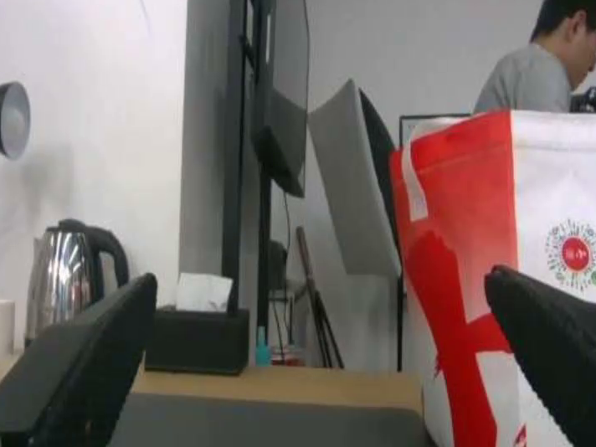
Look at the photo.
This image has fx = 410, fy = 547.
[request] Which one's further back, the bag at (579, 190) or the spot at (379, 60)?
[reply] Looks like the spot at (379, 60).
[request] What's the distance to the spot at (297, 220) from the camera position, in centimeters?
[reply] Its depth is about 362 centimeters.
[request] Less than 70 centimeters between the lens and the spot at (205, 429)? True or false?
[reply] True
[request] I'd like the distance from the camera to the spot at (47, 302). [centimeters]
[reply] The spot at (47, 302) sits about 84 centimeters away.
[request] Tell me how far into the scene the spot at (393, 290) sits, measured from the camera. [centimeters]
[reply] I'd estimate 349 centimeters.
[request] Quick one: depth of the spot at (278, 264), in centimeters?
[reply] Close to 215 centimeters.
